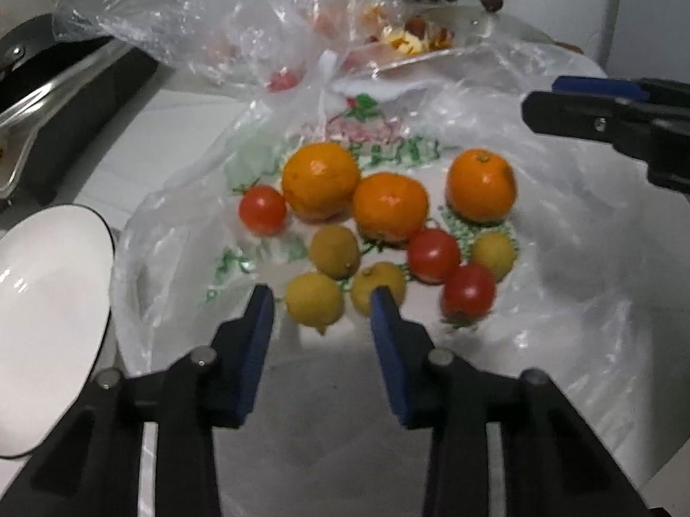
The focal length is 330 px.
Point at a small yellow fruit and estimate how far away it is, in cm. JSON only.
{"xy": [315, 299], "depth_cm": 13.6}
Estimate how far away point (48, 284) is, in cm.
16.1
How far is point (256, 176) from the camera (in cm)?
20.3
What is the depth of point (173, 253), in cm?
17.4
